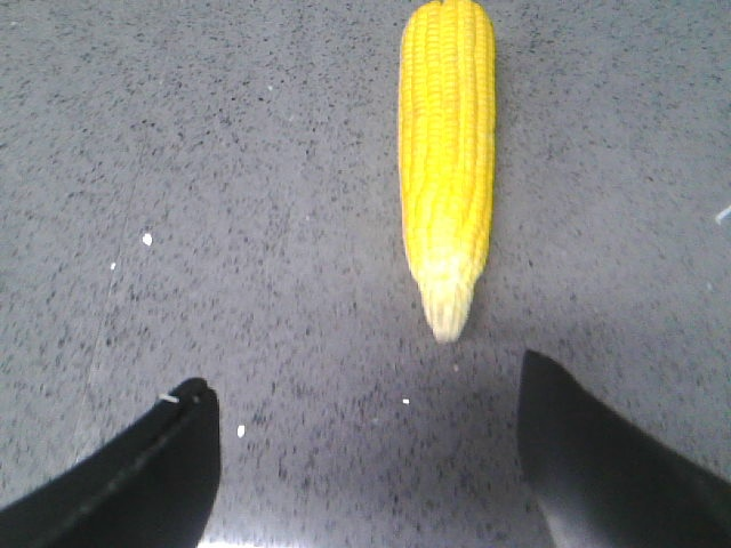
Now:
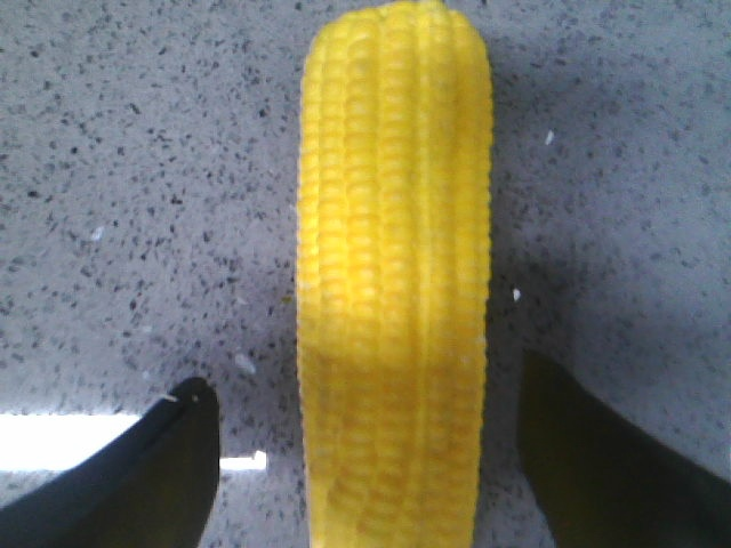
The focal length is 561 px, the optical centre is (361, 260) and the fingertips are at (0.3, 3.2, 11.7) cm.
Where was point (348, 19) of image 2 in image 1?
[425, 4]
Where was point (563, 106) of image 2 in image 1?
[534, 71]
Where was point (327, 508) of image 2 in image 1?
[415, 206]
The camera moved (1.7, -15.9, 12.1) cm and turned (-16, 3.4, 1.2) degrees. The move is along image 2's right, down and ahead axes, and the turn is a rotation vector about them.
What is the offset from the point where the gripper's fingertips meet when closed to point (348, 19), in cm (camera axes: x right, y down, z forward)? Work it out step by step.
In image 1: (425, 4)
Lens distortion: small
Corrected for the turn = (425, 4) rotated by (16, -3.4, -1.2) degrees = (392, -219)
Shift in y = -219 - 19 = -238 px
Pixels from centre = -219 - 260 = -479 px
Depth = (focal length * move down - pixels from centre * move ahead) / shift = (561 * (-15.9) - (-479) * 12.1) / (-238) = (-8919.9 - (-5795.9)) / (-238) = -3124 / (-238) = 13.1 cm
Right of the camera = (x - centre x) * depth / focal length = (348 - 361) * 13.1 / 561 = -0.3 cm
Down from the camera = (y - centre y) * depth / focal length = (19 - 260) * 13.1 / 561 = -5.6 cm
Offset = (right, down, depth) - fingertips = (-0.3, -5.6, 13.1) - (0.3, 3.2, 11.7) = (-0.6, -8.8, 1.4) cm
If I closed now, would that point be between the fingertips? no
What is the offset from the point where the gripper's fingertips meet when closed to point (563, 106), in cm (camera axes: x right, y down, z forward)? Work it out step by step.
In image 1: (534, 71)
Lens distortion: small
Corrected for the turn = (534, 71) rotated by (16, -3.4, -1.2) degrees = (515, -126)
Shift in y = -126 - 106 = -232 px
Pixels from centre = -126 - 260 = -386 px
Depth = (focal length * move down - pixels from centre * move ahead) / shift = (561 * (-15.9) - (-386) * 12.1) / (-232) = (-8919.9 - (-4670.6)) / (-232) = -4249.3 / (-232) = 18.3 cm
Right of the camera = (x - centre x) * depth / focal length = (563 - 361) * 18.3 / 561 = 6.6 cm
Down from the camera = (y - centre y) * depth / focal length = (106 - 260) * 18.3 / 561 = -5.0 cm
Offset = (right, down, depth) - fingertips = (6.6, -5.0, 18.3) - (0.3, 3.2, 11.7) = (6.3, -8.2, 6.6) cm
If I closed now, would that point be between the fingertips? no
